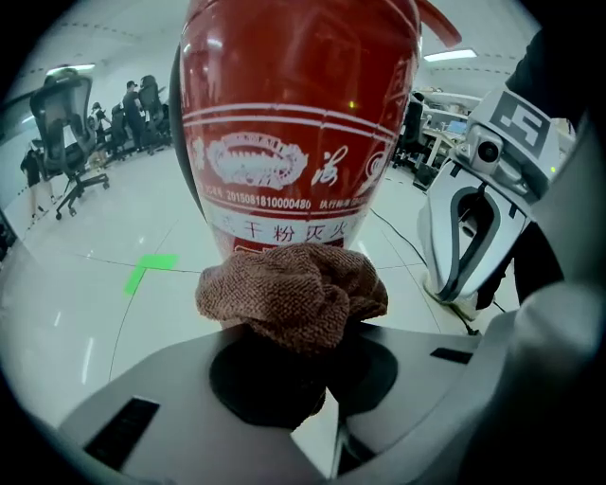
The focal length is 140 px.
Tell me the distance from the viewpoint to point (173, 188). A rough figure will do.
~0.62 m

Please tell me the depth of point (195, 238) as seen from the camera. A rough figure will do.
~0.39 m

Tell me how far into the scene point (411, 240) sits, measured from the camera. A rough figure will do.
~0.53 m

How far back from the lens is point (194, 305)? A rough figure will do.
~0.25 m

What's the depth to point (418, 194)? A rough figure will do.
~1.08 m

